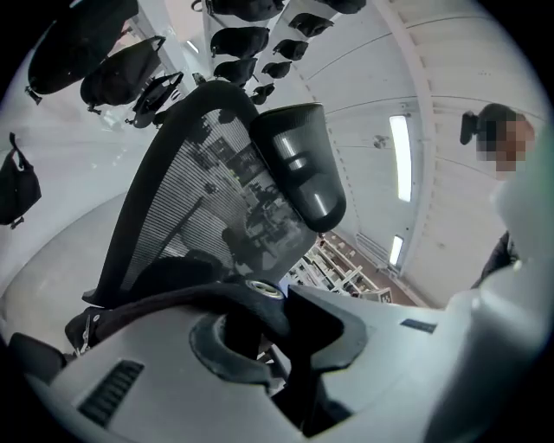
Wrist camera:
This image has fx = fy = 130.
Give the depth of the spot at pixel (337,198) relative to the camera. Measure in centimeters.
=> 38.0
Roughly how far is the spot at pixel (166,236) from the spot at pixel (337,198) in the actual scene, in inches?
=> 16.9
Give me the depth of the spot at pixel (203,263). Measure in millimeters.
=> 240
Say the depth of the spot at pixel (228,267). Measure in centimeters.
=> 28.9
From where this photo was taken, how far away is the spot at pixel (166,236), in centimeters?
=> 17.5
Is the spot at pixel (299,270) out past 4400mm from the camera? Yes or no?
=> no
